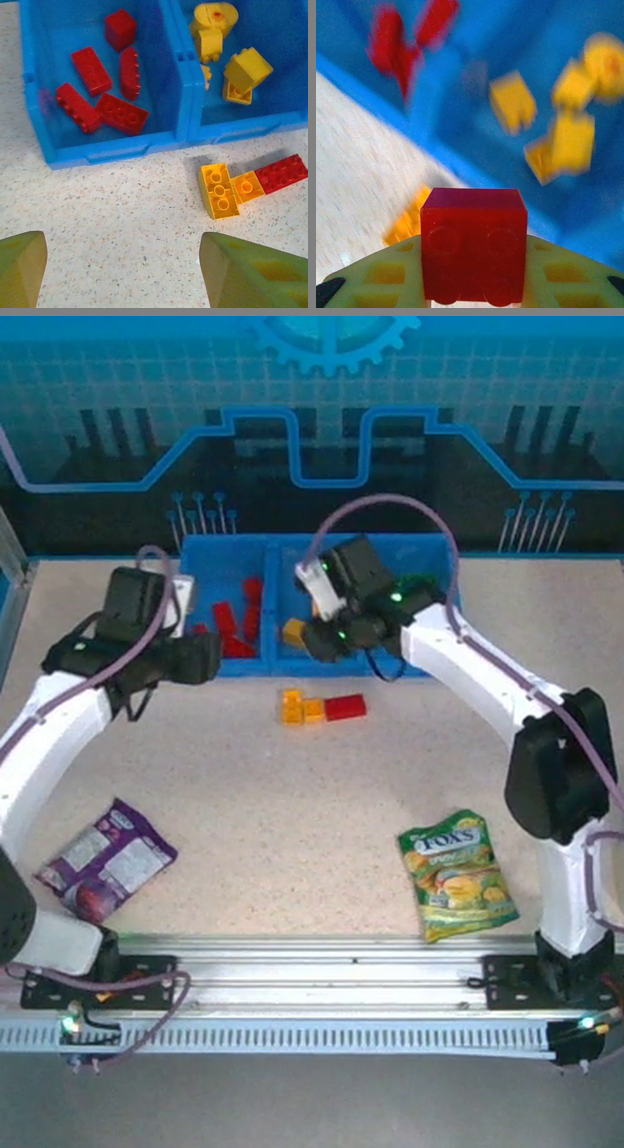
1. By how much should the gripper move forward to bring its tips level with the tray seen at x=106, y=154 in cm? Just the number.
17.4
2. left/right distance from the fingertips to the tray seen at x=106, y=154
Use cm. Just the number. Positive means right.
-1.8
